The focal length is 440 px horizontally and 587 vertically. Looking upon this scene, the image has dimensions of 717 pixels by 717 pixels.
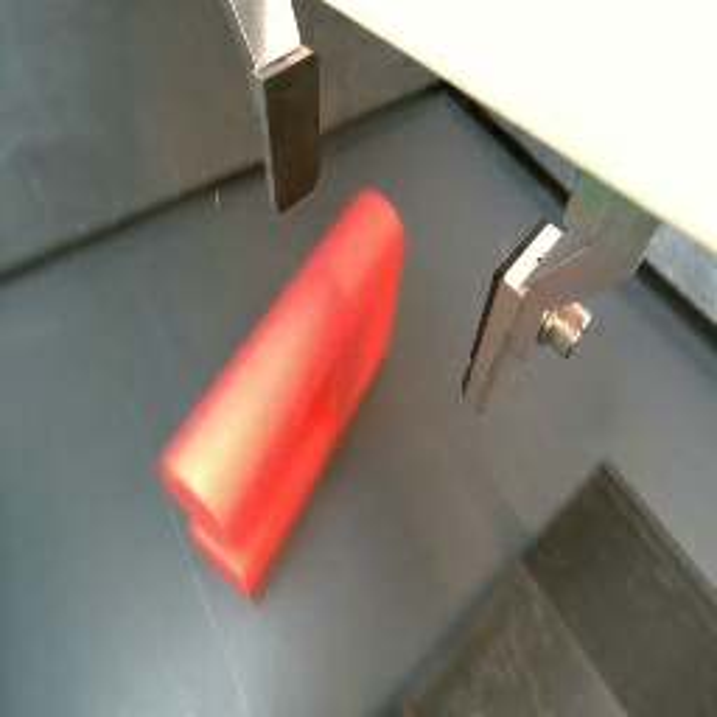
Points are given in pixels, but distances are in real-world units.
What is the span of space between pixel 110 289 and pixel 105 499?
0.274 ft

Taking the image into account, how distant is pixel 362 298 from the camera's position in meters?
0.147

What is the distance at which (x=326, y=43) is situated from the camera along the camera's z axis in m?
0.263

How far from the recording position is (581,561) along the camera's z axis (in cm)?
15.0

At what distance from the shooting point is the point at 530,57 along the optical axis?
0.210 ft

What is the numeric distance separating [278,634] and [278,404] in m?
0.068

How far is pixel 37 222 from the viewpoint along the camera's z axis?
0.680 ft

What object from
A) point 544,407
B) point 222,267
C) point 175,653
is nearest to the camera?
point 175,653

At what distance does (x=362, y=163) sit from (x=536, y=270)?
18.4 centimetres

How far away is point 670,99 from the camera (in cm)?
5.5

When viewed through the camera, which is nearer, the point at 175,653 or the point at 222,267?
the point at 175,653

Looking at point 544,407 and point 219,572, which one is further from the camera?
point 544,407

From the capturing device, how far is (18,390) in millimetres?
186

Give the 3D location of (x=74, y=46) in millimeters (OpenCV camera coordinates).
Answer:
(-131, -112, 206)

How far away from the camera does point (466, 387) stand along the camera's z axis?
0.140 metres

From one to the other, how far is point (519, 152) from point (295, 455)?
22.3 centimetres

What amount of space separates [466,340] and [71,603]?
18.1cm

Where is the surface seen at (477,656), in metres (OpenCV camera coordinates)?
(0.043, 0.075, 0.146)

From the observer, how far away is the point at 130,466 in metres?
0.174

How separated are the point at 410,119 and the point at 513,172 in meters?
0.074

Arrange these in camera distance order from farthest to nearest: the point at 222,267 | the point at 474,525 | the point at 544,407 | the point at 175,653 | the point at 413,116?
the point at 413,116 → the point at 222,267 → the point at 544,407 → the point at 474,525 → the point at 175,653

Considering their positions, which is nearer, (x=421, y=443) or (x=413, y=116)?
(x=421, y=443)

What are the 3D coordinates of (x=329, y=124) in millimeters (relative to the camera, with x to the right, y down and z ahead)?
(-13, -109, 270)
